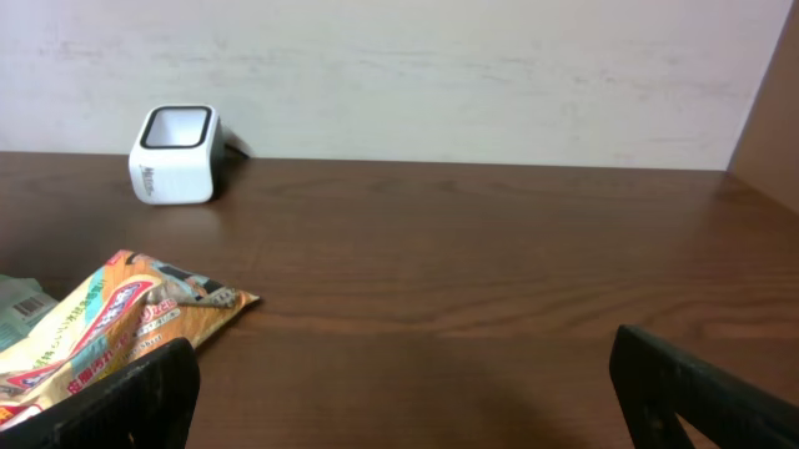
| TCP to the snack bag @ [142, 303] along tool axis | 16 centimeters |
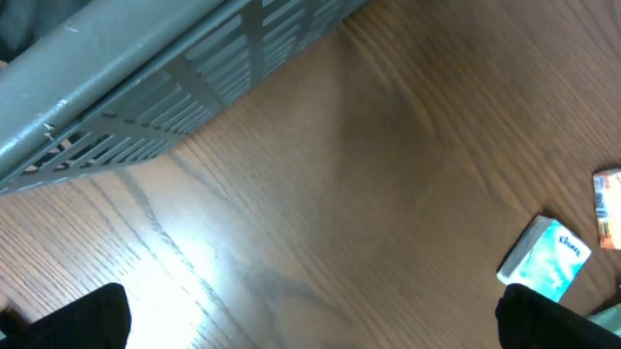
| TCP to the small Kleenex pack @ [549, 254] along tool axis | 21 centimeters |
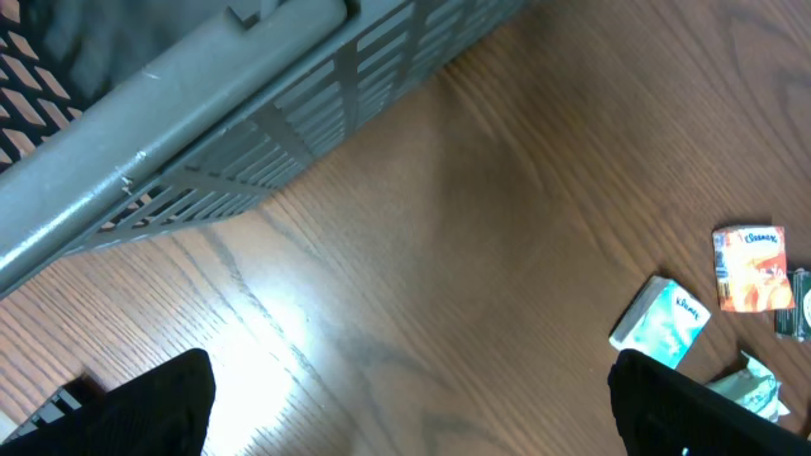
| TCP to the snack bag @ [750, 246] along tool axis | 24 centimeters |
